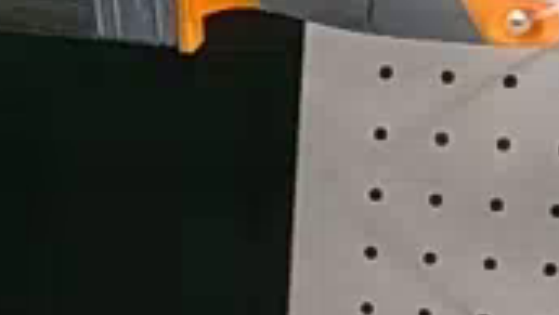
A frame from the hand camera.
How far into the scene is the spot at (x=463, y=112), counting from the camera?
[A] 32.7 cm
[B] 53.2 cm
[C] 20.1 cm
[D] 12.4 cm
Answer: A
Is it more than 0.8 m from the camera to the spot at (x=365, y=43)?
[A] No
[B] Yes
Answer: A
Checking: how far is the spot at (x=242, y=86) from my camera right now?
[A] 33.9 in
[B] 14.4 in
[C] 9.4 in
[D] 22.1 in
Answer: B
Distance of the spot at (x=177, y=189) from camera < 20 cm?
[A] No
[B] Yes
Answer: A
